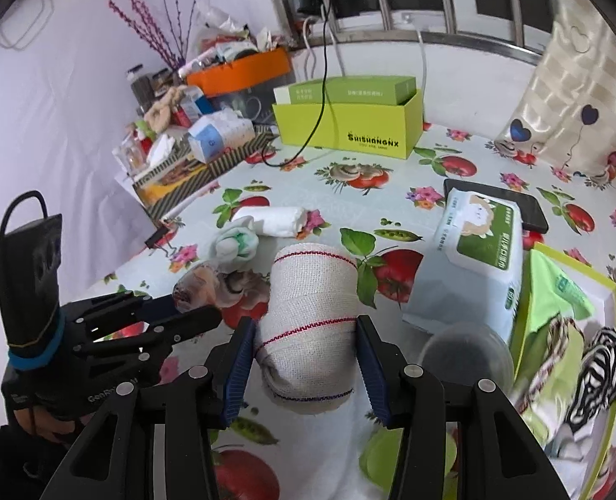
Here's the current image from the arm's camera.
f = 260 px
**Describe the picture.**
Black gripper jaws are around a rolled white cloth with red stripes on a cluttered table covered with a fruit-and-flower patterned cloth, with boxes, a packet and other household items around it.

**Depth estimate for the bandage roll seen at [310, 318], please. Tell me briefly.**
Approximately 10.3 centimeters.

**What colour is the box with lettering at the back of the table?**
Yellow-green

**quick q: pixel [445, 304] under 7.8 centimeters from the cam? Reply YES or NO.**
NO.

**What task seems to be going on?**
Picking up or handling a roll of fabric

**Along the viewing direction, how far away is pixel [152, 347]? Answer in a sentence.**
I'd estimate 12.5 centimeters.

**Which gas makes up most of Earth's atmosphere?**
Nitrogen

